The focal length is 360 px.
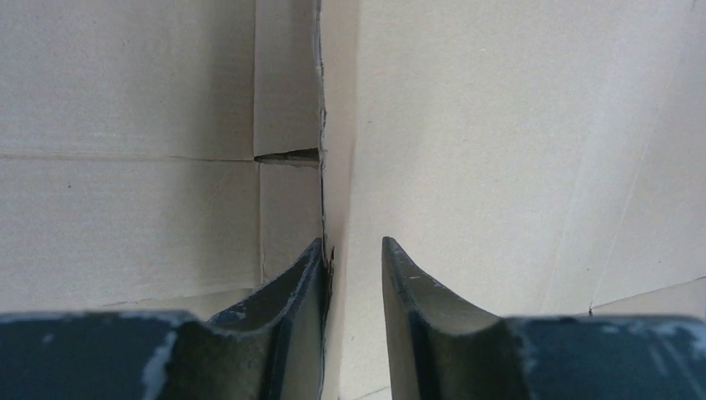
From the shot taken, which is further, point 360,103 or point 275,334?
point 360,103

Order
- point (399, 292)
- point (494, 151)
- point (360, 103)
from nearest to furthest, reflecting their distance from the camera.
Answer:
1. point (399, 292)
2. point (360, 103)
3. point (494, 151)

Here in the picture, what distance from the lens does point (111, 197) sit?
0.455ft

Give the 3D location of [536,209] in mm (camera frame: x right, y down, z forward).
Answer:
(119, 6, 241)

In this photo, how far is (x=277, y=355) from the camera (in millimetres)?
57

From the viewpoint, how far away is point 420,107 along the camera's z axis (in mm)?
182

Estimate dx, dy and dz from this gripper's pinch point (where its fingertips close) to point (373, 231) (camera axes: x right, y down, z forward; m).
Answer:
(0.010, -0.003, 0.038)

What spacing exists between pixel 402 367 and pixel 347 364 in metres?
0.137

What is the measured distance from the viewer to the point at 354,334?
20.3cm

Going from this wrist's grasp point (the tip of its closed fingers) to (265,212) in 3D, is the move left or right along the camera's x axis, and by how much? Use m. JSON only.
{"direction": "left", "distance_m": 0.040}

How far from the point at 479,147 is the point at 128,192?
174 mm

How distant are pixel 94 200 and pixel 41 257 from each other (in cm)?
2.8

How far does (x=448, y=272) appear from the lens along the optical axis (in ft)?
0.723

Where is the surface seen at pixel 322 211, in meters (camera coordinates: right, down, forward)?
(-0.017, 0.005, 0.174)

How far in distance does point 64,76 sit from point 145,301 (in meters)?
0.091

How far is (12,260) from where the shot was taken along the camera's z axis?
0.423ft

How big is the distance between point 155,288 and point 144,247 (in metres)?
0.019

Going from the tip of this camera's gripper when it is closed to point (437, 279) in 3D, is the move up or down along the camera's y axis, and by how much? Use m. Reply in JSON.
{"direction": "down", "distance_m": 0.029}

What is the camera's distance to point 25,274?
0.132 metres

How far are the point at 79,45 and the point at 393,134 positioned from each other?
0.130 meters

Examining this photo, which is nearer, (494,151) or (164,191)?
(164,191)

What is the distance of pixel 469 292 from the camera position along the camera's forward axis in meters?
0.234

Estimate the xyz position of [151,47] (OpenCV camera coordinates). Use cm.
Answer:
(-8.0, -5.9, 13.8)

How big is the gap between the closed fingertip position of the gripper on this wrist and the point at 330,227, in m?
0.032

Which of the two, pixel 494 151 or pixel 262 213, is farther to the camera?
pixel 494 151

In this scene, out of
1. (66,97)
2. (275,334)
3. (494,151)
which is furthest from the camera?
(494,151)

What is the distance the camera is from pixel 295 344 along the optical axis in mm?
73
